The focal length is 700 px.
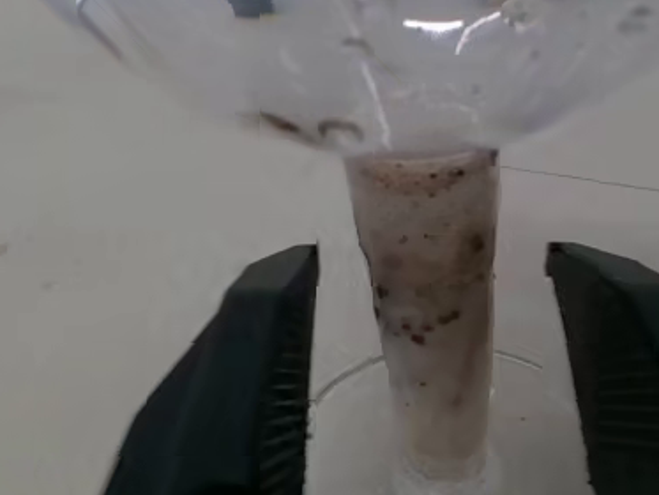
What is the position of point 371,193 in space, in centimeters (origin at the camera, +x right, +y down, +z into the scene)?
(0.5, -0.6, 7.5)

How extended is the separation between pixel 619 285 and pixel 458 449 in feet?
0.12

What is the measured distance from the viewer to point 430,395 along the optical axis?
91 mm

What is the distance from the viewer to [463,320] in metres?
0.08

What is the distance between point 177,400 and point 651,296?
0.05 metres

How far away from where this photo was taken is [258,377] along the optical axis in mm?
70

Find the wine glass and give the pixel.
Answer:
(417, 310)

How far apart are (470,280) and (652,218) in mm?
107

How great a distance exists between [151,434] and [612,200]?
0.456 ft

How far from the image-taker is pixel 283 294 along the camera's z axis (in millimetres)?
84

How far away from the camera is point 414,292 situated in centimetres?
8.3

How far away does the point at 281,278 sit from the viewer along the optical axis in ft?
0.29

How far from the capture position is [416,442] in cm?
10.2

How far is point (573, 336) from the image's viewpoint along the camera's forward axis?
9.1 centimetres

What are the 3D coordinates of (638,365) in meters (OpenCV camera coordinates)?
(0.032, 0.012, 0.071)
